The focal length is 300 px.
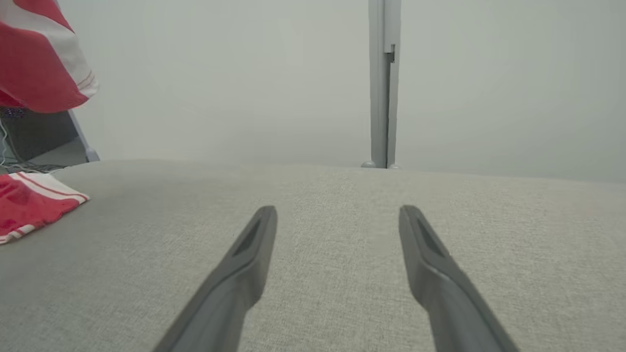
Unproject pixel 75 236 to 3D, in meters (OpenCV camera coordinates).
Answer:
(-0.245, 0.063, 0.321)

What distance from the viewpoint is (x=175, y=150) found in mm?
933

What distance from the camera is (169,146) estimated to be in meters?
0.933

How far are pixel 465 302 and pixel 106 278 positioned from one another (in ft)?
0.942

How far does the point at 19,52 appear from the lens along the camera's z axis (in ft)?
0.800

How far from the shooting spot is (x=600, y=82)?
49.5cm

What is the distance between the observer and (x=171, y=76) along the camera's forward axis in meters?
0.817

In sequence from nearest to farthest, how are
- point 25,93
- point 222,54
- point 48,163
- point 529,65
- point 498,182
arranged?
point 25,93 → point 498,182 → point 529,65 → point 222,54 → point 48,163

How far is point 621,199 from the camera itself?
29.6cm

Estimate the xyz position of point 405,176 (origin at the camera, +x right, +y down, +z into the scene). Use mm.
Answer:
(119, 1, 382)

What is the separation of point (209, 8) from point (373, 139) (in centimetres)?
47.6

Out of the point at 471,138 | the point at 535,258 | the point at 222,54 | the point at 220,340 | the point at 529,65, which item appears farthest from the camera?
the point at 222,54

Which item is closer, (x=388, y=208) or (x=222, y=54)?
(x=388, y=208)

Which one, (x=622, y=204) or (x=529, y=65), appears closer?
(x=622, y=204)

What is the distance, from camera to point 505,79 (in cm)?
54.9

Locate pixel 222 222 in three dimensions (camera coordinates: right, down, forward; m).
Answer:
(-0.093, 0.048, 0.314)

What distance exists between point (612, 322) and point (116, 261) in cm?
37.9

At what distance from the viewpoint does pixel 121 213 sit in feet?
1.167

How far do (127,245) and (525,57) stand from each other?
26.33 inches

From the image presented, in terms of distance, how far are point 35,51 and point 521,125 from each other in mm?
712

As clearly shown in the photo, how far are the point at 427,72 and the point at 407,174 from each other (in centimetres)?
30.7

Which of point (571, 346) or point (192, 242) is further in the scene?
point (192, 242)

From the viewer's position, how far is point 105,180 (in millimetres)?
464
